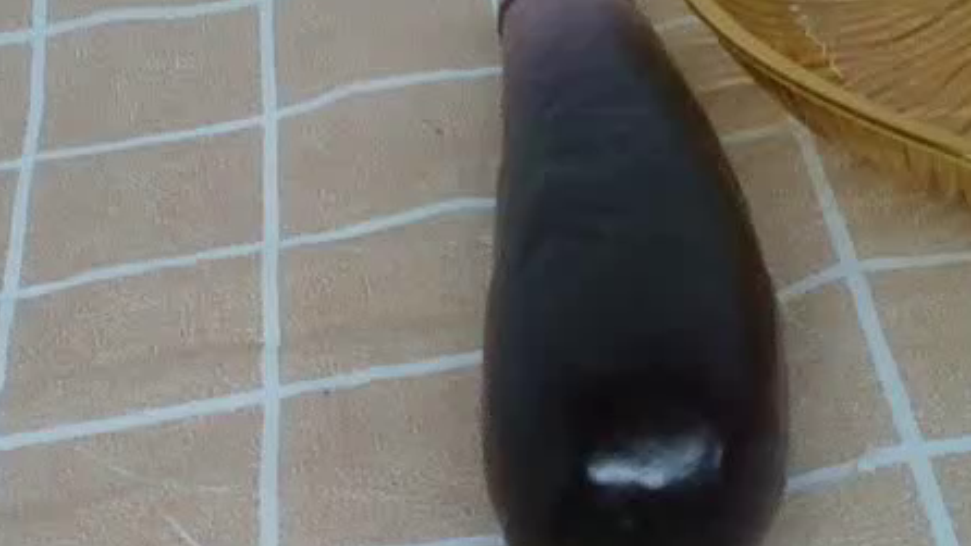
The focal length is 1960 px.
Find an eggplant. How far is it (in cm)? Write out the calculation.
Position in the image: (628, 366)
Edges: (490, 291), (773, 291)
Span in the image = 773 - 490 = 283 px
Actual span ~ 4.0 cm
Distance = focal length * actual span / span in the image = 1960 * 4.0 / 283 = 27.7 cm
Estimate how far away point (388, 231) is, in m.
0.343
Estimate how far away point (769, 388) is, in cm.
26.4
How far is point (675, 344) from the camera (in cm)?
26.0
